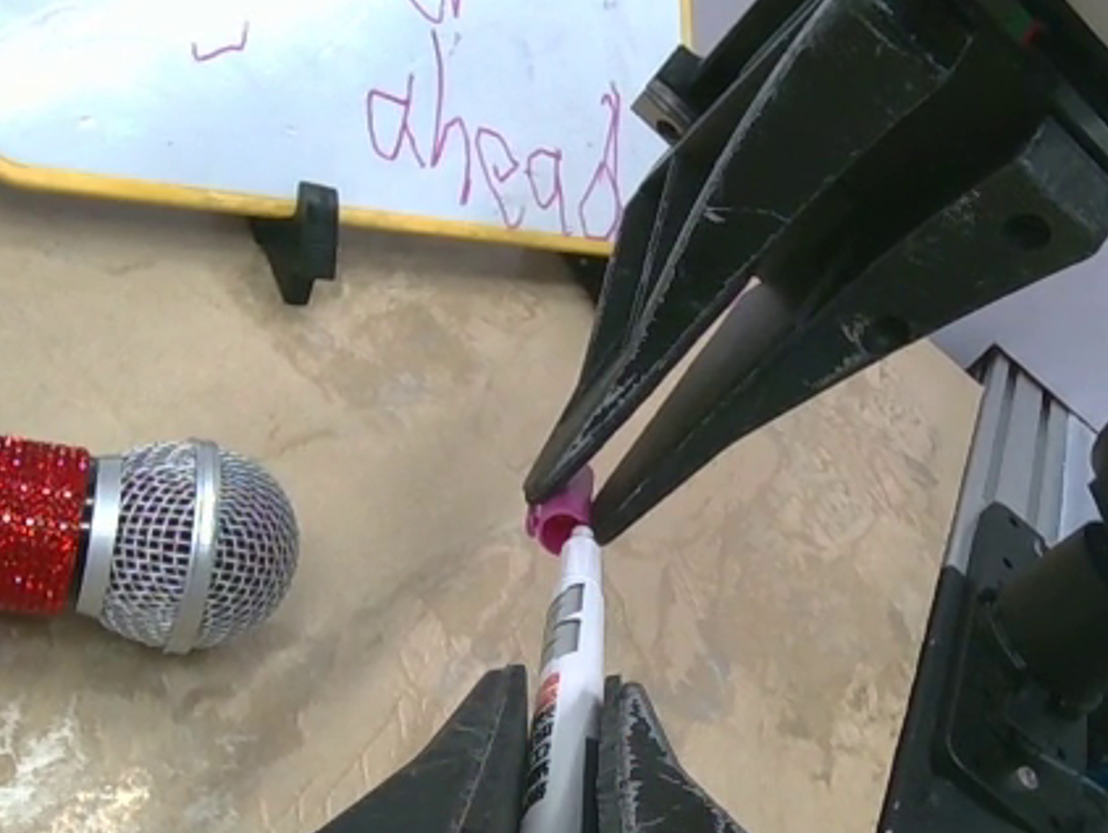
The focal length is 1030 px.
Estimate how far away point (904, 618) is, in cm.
44.7
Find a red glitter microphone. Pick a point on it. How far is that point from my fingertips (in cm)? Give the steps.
Where the fingertips would meet: pixel (564, 713), depth ≈ 14.8 cm
Red glitter microphone: pixel (169, 542), depth ≈ 22.2 cm
Ahead = object depth - fingertip depth = 22.2 - 14.8 = 7.4 cm
Right of the fingertips ≈ -9.0 cm
Down from the fingertips ≈ -2.5 cm
Total distance = √(ahead² + right² + down²) = √(7.4² + (-9.0)² + (-2.5)²) = 11.9 cm
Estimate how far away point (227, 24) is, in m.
0.329
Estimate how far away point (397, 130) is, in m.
0.371
